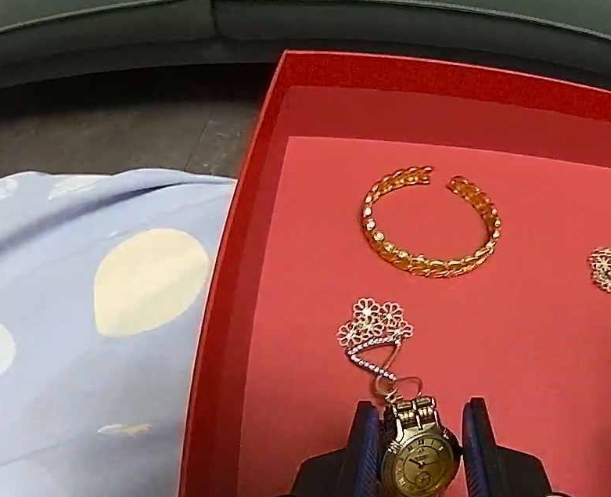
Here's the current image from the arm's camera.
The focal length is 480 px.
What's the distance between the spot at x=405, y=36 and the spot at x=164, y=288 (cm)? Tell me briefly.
That's roughly 56.4 centimeters.

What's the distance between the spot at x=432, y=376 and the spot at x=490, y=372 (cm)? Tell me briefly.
That's roughly 2.1 centimeters.

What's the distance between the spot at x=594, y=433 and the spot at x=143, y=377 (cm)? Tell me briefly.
That's roughly 16.1 centimeters.

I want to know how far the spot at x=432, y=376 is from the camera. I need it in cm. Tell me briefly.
The spot at x=432, y=376 sits about 15.7 centimeters away.

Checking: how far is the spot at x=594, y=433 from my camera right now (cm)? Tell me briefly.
13.8 centimeters.

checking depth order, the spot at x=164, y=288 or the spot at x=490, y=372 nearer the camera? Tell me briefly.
The spot at x=490, y=372, by the look of it.

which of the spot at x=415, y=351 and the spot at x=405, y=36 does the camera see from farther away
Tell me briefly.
My answer is the spot at x=405, y=36.

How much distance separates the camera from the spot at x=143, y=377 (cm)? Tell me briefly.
Approximately 16.0 centimeters.

